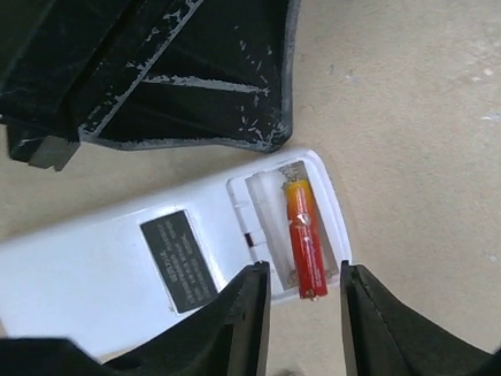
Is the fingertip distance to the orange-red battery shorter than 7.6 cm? Yes
